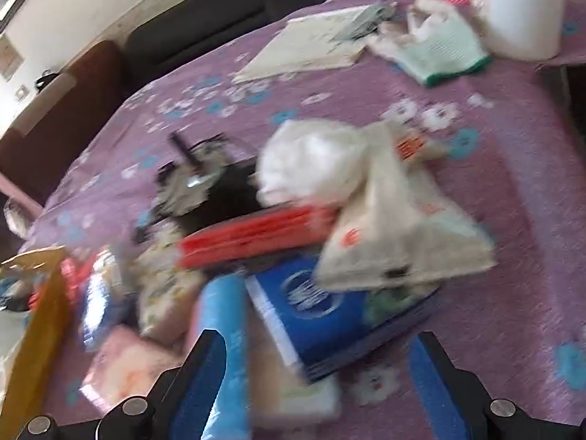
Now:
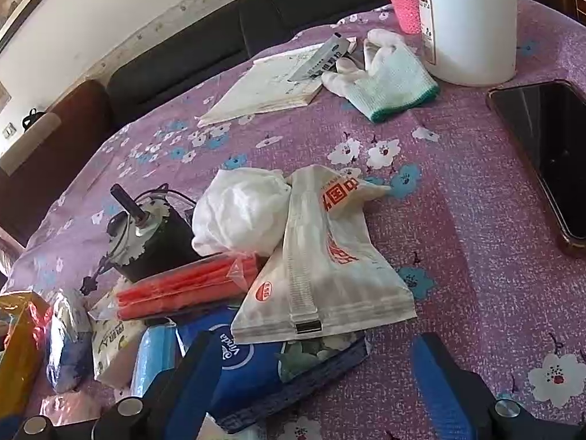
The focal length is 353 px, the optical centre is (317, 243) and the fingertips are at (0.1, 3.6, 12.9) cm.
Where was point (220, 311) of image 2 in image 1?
[296, 260]
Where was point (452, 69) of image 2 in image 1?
[502, 41]
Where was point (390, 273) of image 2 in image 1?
[471, 225]
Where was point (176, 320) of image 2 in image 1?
[248, 268]
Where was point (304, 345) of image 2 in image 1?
[391, 292]
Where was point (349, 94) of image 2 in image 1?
[400, 57]
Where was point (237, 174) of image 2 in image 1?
[306, 125]
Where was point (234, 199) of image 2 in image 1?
[310, 148]
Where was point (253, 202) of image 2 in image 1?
[333, 151]
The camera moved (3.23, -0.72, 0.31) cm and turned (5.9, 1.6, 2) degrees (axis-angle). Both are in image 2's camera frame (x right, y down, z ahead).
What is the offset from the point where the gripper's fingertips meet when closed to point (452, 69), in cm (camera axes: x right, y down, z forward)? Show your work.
Same point in image 1: (502, 41)
Lens distortion: too large to triangulate
Depth ≈ 24.8 cm
Right of the camera ≈ 11.1 cm
Down from the camera ≈ -14.3 cm
Offset = (right, down, depth) - fingertips = (11.1, -14.3, 24.8) - (0.1, 3.6, 12.9) = (11.0, -17.9, 11.9) cm
Is that point where the fingertips would close? no
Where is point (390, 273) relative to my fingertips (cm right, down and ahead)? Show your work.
Same point in image 1: (471, 225)
Lens distortion: too large to triangulate
Depth ≈ 13.8 cm
Right of the camera = (x - centre x) · depth / focal length = (390 - 317) · 13.8 / 353 = 2.9 cm
Down from the camera = (y - centre y) · depth / focal length = (273 - 243) · 13.8 / 353 = 1.2 cm
Offset = (right, down, depth) - fingertips = (2.9, 1.2, 13.8) - (0.1, 3.6, 12.9) = (2.8, -2.4, 0.9) cm
Is that point where the fingertips would close? no
